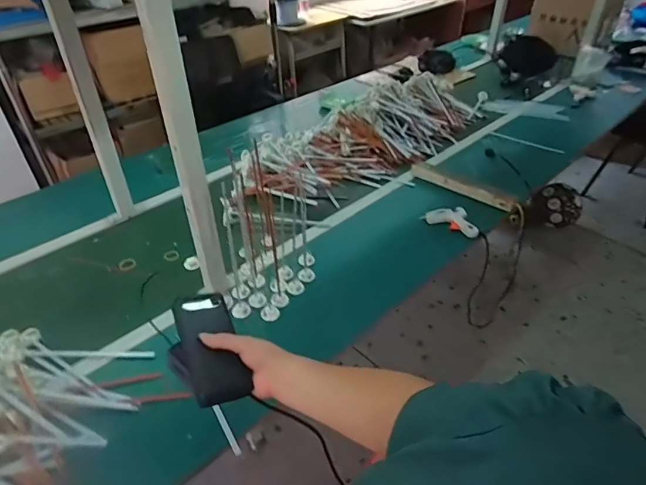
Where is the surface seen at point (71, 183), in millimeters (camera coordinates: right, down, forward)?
(-854, -200, 1521)

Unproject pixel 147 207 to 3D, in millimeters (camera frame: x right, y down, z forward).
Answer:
(-507, -101, 1293)

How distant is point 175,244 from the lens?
1153mm

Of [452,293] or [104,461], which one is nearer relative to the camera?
[104,461]

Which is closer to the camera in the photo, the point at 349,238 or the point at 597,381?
the point at 349,238

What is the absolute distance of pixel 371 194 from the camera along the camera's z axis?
1361 mm

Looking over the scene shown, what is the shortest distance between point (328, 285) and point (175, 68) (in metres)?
0.948

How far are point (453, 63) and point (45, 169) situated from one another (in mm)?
2012

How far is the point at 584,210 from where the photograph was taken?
79.49 inches

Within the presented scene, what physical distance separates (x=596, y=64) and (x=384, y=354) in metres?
1.362

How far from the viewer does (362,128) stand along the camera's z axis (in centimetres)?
149.8

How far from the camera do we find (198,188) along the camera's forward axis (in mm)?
846

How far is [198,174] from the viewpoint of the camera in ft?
2.719

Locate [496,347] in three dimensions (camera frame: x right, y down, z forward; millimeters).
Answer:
(664, 403, 1709)

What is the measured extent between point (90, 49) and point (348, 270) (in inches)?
63.52

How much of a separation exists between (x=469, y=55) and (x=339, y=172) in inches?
41.56

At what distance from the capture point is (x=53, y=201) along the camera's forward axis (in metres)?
1.507

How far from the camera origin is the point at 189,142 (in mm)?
797

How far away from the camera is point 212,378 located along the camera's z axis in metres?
0.570

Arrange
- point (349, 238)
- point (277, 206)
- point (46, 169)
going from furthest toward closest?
point (46, 169), point (349, 238), point (277, 206)

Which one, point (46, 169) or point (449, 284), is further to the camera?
point (46, 169)

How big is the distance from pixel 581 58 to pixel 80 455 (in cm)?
197.0

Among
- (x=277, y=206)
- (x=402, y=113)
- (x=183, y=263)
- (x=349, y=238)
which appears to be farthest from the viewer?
(x=402, y=113)
